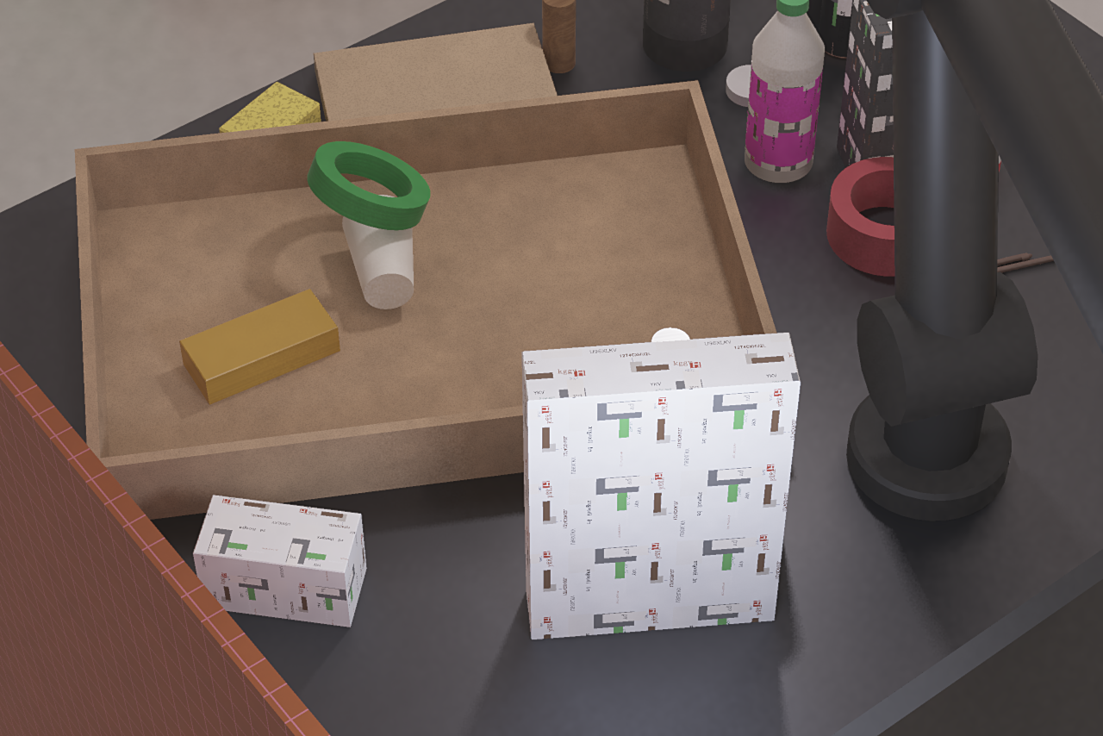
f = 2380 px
1. Depth of the cup at (382, 263) from the viewer? Reply in plain English.
From where the picture was taken, the cup at (382, 263) is about 2.17 m away.
2. I'm checking: the block at (259, 346) further than 4 m from the camera? (yes/no)
No.
3. I want to know how far the box at (433, 73) is from the camera. Reply in plain English.
The z-distance from the camera to the box at (433, 73) is 2.40 m.
4. Please identify which of the surface at (429, 553) and the surface at (651, 173) is nearest the camera. Reply in plain English.
Of the surface at (429, 553) and the surface at (651, 173), the shallower in depth is the surface at (429, 553).
5. what is distance between the surface at (83, 300) and the block at (259, 346)
Reply in plain English.
The estimated distance from the block at (259, 346) to the surface at (83, 300) is 0.16 m.
6. How far does the camera sit from the surface at (478, 297)? Reply in plain English.
From the lens, the surface at (478, 297) is about 2.22 m away.
